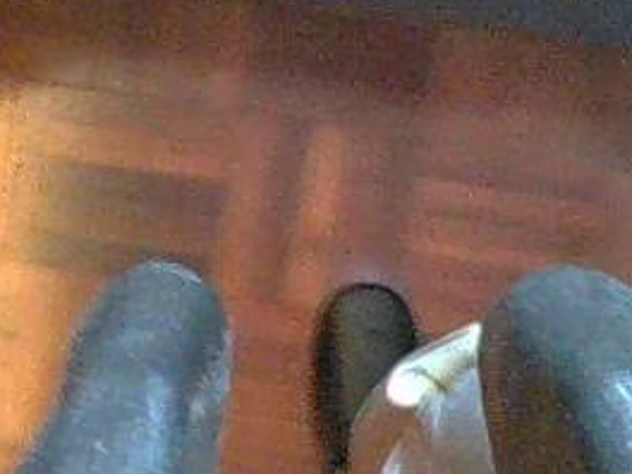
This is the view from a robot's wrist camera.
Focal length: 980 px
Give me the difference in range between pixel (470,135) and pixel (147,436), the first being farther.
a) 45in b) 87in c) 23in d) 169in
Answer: c
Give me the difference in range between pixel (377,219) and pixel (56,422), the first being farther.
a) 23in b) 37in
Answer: a
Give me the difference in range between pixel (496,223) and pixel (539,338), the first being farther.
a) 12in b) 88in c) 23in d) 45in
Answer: c
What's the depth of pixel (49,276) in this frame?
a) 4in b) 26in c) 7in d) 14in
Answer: b
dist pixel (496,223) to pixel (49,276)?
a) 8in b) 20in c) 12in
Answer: c
